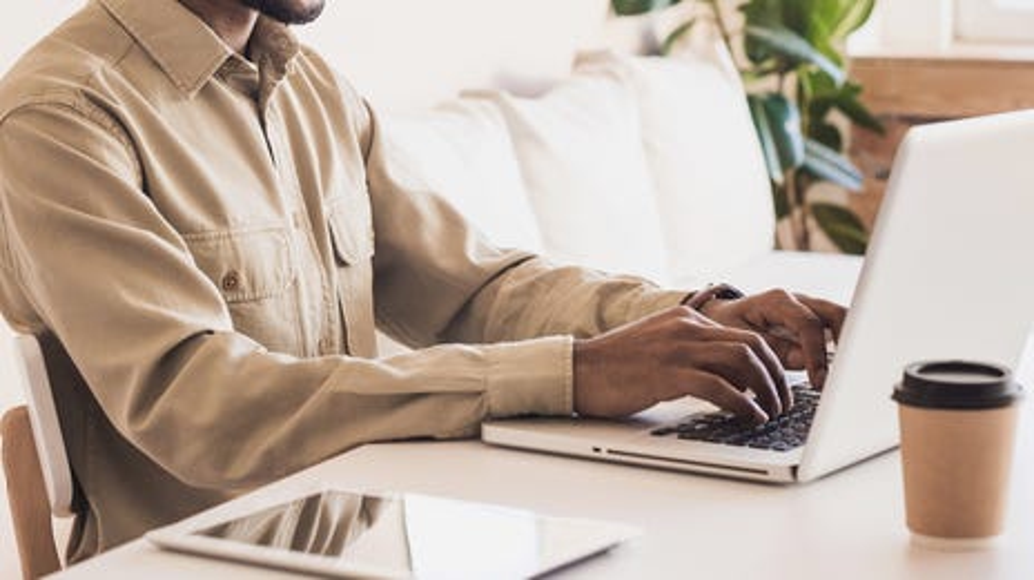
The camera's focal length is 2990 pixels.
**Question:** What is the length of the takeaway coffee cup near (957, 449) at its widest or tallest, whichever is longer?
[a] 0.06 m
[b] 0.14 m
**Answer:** [b]

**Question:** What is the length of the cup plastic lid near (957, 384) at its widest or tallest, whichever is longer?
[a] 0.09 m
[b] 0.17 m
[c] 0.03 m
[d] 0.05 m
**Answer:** [a]

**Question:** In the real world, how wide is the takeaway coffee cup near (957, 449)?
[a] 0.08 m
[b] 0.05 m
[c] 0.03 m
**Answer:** [a]

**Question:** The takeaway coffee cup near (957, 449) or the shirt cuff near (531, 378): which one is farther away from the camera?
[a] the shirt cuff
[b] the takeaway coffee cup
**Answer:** [a]

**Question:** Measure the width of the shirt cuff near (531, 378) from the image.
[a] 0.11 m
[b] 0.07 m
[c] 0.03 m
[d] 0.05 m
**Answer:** [b]

